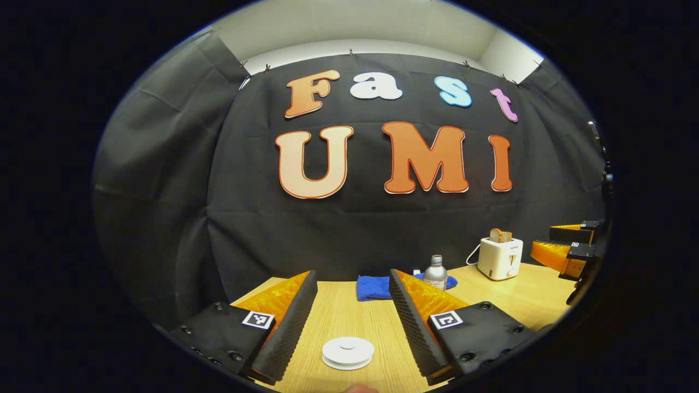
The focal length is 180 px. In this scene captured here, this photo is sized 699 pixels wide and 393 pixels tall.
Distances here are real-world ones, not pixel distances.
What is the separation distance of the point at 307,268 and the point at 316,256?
0.073m

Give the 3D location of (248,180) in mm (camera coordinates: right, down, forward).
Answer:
(-425, -95, 634)

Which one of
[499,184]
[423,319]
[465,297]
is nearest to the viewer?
[423,319]

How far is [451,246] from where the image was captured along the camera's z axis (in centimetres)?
61.3

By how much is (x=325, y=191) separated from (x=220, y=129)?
0.654m

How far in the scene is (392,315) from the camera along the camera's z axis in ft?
1.219

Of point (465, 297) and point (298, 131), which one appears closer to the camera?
point (465, 297)

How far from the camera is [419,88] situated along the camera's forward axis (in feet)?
2.133

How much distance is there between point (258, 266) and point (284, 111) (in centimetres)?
79.9

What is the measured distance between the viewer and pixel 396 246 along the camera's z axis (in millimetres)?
634

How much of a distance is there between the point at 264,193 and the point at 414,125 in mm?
694

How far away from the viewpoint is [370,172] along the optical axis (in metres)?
0.635

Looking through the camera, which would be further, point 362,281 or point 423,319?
point 362,281

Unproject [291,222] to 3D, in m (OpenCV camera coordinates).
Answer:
(-0.229, 0.095, 0.637)

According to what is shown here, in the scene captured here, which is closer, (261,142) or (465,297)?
(465,297)

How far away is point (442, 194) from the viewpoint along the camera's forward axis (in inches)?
24.39

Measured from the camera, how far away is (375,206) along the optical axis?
634 mm

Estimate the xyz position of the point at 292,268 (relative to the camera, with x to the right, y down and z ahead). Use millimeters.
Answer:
(-237, 309, 633)

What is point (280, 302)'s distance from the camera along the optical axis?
0.267 ft

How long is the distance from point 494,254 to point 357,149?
2.318ft

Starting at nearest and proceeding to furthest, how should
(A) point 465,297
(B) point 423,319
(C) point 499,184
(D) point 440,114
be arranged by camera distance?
(B) point 423,319 < (A) point 465,297 < (C) point 499,184 < (D) point 440,114

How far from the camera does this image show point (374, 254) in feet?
2.083

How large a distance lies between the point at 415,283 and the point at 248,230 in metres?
0.694
